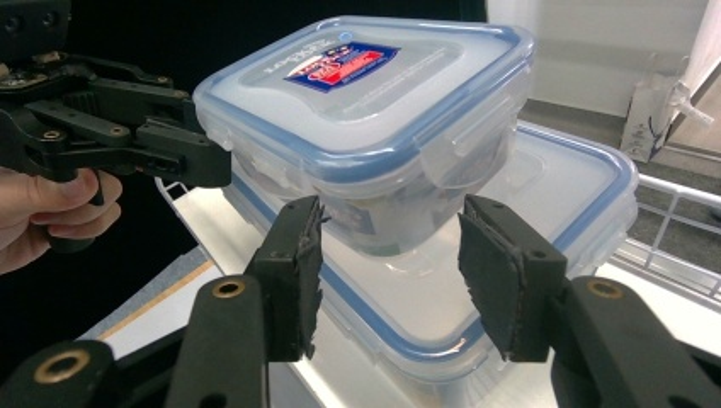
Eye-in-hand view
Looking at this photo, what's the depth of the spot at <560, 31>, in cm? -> 144.7
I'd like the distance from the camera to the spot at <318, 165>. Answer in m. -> 0.097
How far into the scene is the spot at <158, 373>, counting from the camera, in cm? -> 6.1
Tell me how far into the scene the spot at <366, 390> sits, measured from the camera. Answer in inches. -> 6.6
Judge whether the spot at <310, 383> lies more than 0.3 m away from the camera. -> No
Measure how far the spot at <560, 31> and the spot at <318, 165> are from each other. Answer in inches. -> 67.2
